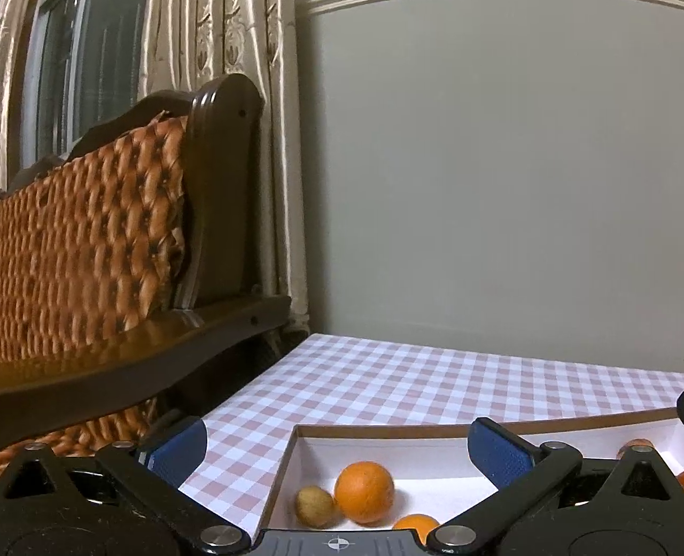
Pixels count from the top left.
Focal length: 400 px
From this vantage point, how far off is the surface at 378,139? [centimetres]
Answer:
56.4
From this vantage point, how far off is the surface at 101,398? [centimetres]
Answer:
28.7
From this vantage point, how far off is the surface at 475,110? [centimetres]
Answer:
49.9
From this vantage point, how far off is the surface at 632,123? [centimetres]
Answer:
40.3
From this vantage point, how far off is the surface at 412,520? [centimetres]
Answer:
18.3
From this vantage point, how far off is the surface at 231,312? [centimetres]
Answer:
46.6
